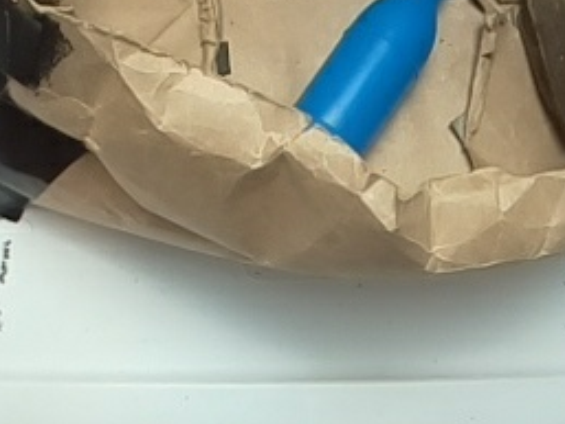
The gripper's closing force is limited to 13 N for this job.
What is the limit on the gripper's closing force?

13 N

What distance separates point (352,262) from the camera?

Around 208 millimeters

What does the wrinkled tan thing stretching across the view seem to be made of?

Brown paper

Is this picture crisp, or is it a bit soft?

The picture is a bit soft and low in resolution, with fine details blurred.

Can you measure the spot located at (311,339) to the spot located at (201,163)?

Around 116 millimeters

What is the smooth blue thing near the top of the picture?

A blue, rounded object with a tapered end, possibly a bottle or handle

